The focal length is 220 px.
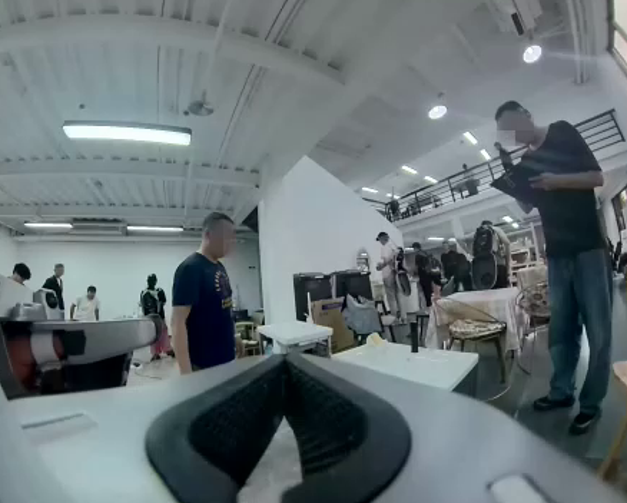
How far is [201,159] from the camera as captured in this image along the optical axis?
2428mm

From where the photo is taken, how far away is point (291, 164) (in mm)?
2483

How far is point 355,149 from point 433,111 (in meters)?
3.530

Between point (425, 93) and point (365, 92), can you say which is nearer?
point (365, 92)

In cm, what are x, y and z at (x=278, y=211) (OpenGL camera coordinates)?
(-44.3, 51.5, -270.2)

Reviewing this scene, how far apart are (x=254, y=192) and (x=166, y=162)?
1345 millimetres

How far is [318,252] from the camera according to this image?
380.6cm

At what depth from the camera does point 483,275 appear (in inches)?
84.97

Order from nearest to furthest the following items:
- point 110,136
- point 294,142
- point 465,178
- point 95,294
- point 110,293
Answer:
point 110,136 < point 294,142 < point 95,294 < point 110,293 < point 465,178

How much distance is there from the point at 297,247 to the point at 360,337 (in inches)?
70.65

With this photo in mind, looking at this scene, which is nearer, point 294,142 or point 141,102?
point 141,102

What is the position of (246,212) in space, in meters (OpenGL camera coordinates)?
(-1.266, 0.745, -3.958)

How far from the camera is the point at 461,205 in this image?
575.7cm

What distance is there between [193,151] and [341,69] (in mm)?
1787

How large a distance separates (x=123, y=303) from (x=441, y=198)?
9414 millimetres

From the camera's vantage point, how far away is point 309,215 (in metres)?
3.853

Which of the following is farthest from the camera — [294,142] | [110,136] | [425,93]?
[425,93]

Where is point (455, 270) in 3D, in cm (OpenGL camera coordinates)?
(259.1, -33.9, -362.1)

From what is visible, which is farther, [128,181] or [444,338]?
[128,181]

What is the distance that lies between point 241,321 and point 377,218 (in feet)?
12.825

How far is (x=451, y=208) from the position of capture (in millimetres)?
5982

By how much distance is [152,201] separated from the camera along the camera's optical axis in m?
3.309

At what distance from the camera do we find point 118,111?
128.1 centimetres
